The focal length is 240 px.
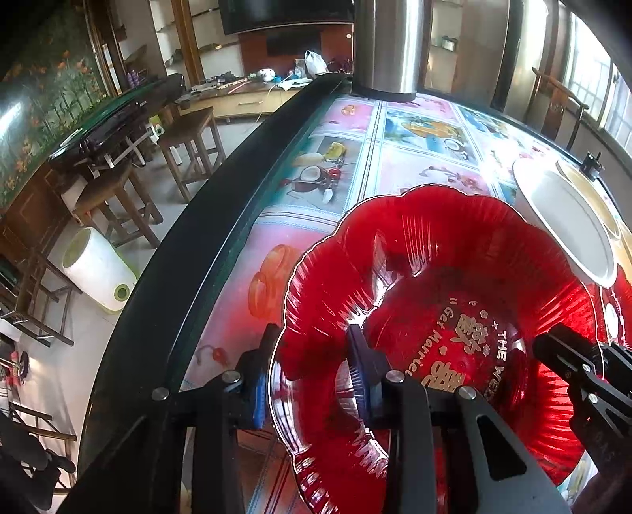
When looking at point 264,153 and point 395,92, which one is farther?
point 395,92

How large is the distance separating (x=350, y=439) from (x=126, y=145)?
80.82 inches

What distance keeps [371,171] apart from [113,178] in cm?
128.6

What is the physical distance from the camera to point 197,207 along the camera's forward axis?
0.198m

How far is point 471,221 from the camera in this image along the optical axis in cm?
13.3

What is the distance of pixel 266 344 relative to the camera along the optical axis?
9.6 cm

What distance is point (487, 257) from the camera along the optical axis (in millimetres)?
135

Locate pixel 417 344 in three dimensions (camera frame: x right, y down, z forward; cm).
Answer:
(6.0, 4.4, 12.6)

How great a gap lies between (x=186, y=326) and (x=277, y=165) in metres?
0.168

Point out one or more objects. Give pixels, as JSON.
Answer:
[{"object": "red scalloped glass plate", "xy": [435, 257]}]

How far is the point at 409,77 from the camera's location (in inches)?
12.35

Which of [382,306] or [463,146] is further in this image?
[463,146]

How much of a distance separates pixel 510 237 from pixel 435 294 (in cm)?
6.7

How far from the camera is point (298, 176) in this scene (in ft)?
0.688

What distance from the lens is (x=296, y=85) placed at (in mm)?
1548

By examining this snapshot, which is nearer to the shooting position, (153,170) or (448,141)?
(448,141)

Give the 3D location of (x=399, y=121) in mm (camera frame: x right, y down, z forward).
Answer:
(123, -208, 286)

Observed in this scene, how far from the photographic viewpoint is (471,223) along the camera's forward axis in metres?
0.133
